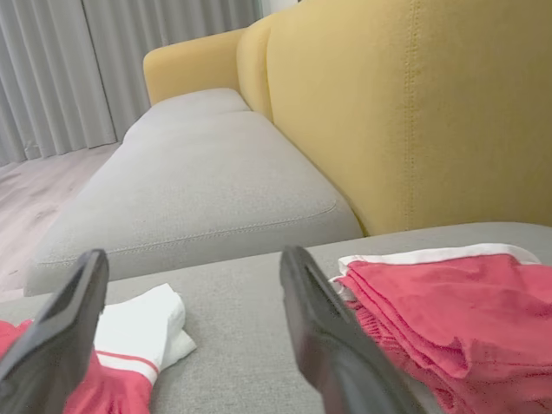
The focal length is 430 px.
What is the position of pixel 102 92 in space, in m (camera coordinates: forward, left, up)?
(3.550, 1.491, 1.004)

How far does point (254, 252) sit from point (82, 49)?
346.4 centimetres

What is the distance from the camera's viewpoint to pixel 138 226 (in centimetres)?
67.3

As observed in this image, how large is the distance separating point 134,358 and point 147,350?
10 millimetres

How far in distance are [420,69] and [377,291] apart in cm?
35.8

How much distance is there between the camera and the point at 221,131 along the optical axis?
1252 mm

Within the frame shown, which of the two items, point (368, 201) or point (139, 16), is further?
point (139, 16)

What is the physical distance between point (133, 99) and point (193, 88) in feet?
3.454

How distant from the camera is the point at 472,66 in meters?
0.558

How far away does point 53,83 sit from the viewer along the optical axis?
3.437m

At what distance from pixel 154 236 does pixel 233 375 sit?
406 mm

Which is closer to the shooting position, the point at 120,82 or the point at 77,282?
the point at 77,282

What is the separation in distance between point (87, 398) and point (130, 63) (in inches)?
146.57

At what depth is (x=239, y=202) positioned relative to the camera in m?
0.704

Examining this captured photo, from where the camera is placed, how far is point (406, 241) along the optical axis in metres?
0.489

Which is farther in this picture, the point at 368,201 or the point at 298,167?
the point at 298,167

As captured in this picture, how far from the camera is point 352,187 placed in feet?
2.462

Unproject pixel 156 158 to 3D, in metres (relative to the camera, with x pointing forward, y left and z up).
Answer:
(1.048, 0.298, 0.123)

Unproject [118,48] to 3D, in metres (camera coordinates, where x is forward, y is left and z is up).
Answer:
(3.470, 1.313, 1.343)

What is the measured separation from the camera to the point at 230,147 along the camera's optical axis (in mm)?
1033

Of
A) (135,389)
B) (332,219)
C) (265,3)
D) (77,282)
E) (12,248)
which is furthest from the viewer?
(265,3)

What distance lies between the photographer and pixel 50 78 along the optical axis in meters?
3.418

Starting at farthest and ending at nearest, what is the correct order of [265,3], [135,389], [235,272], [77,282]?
[265,3] > [235,272] > [135,389] > [77,282]
